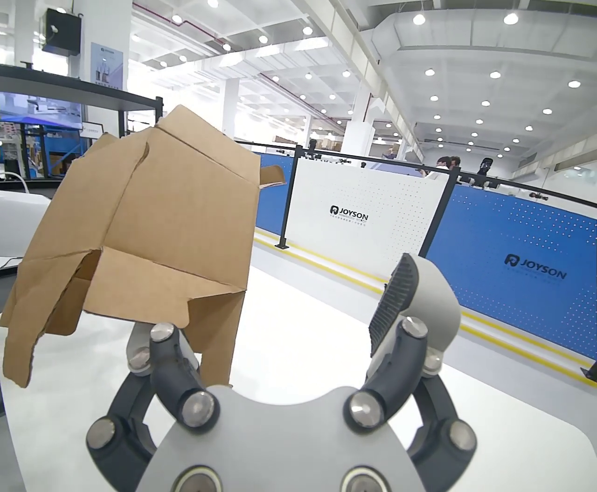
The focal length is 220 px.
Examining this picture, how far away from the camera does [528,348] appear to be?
5.013ft

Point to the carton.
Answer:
[153, 223]

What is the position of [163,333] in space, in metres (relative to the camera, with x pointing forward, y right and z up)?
(0.080, -0.045, -0.031)

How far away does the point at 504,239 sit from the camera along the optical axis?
143.3 centimetres

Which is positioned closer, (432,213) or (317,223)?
(432,213)

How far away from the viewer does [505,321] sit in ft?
5.105

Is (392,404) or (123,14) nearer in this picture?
(392,404)

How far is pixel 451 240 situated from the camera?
1619 millimetres

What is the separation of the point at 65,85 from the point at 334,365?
3.038 ft

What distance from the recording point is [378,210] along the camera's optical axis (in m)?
1.820

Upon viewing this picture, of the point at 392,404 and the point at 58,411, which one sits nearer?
the point at 392,404

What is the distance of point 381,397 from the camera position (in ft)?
0.200

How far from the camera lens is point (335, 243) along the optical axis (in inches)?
83.85

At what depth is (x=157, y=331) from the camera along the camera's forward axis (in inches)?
3.17

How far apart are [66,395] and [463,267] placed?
6.802ft

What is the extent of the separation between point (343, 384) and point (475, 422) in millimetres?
237

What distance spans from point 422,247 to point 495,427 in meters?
1.539

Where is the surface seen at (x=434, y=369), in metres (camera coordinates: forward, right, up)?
(0.076, 0.051, -0.043)
